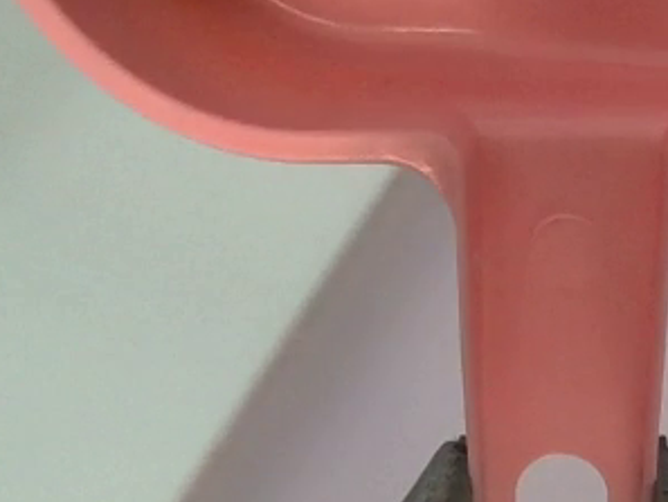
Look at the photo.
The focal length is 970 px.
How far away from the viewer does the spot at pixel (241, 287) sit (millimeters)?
576
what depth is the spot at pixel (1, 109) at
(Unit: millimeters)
466
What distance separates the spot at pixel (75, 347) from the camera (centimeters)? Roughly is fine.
53
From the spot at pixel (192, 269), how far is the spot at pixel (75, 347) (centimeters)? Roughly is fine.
7
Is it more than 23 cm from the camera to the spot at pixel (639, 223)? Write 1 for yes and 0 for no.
0
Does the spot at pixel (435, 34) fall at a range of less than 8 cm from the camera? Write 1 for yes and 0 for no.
0
